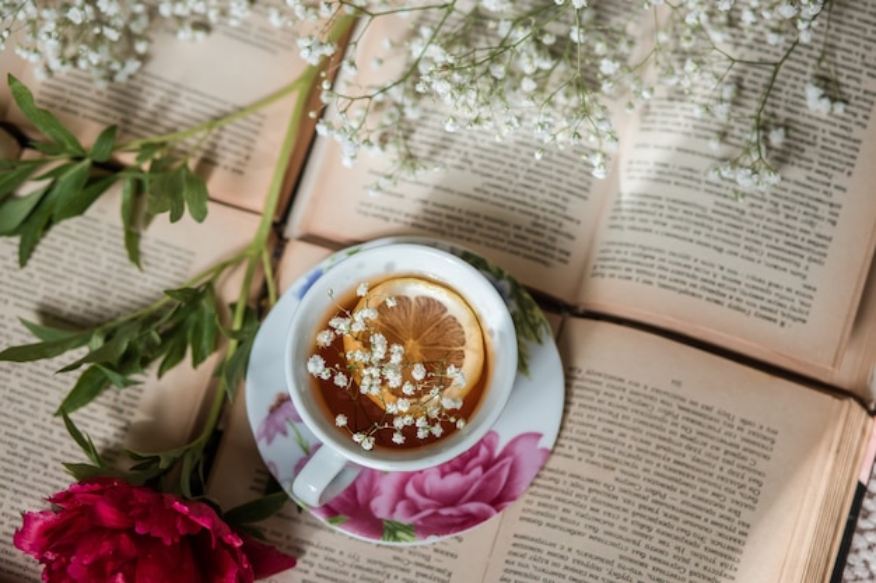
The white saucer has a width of 5 in.
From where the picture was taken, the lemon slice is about 21 in away.
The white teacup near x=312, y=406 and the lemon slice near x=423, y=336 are 2 in apart.
